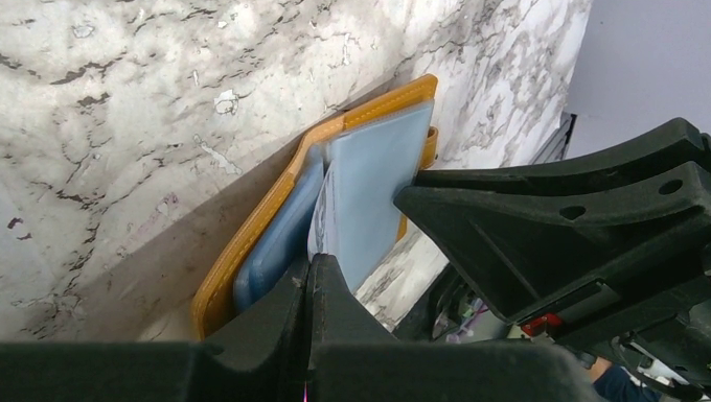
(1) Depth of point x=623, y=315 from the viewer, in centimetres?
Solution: It's roughly 18.3 centimetres from the lens.
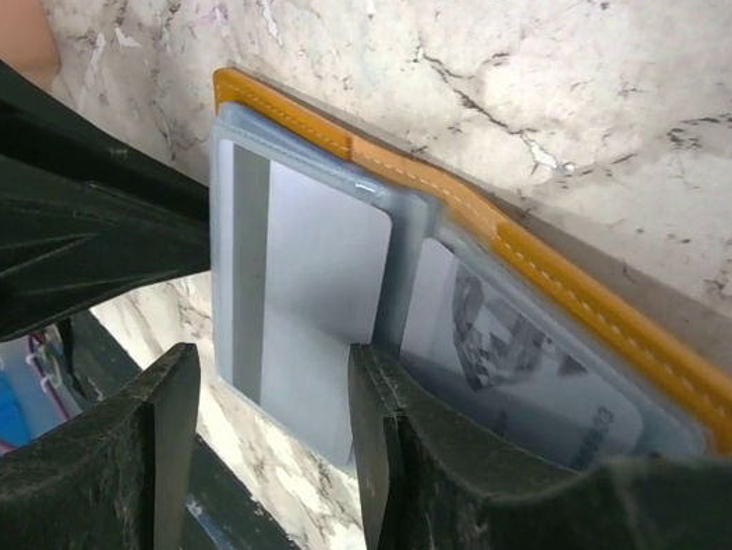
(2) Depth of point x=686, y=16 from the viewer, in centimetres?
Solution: It's roughly 8.8 centimetres from the lens.
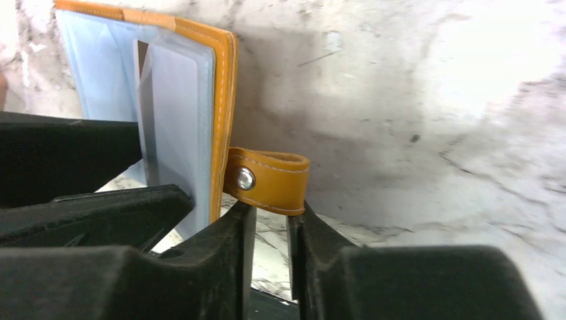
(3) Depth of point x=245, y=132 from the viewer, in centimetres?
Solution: It's roughly 14.7 centimetres from the lens.
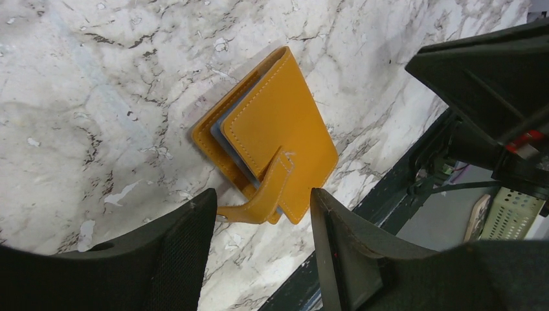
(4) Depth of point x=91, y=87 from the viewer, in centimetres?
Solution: It's roughly 12.5 centimetres from the lens.
